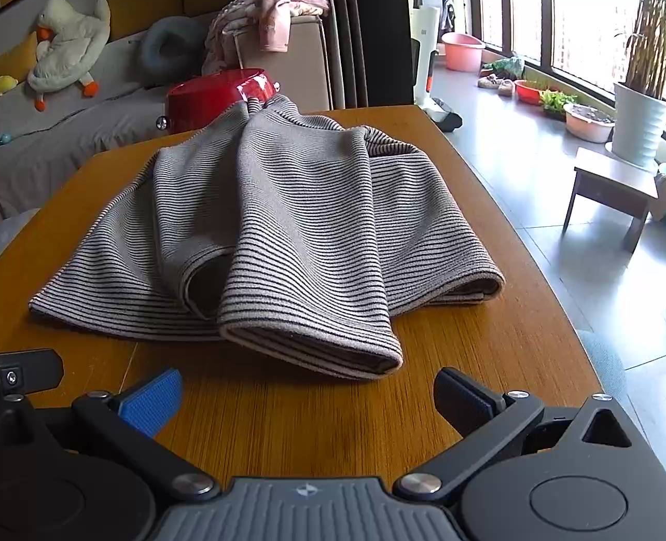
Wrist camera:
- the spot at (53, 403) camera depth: 0.185 metres
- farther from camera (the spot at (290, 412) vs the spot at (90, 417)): the spot at (290, 412)
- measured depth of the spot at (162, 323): 0.225 metres
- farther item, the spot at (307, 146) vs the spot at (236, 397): the spot at (307, 146)
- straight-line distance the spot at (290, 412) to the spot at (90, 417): 0.122 metres
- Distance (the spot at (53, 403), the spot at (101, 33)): 1.852 metres
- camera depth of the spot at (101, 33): 1.301 metres
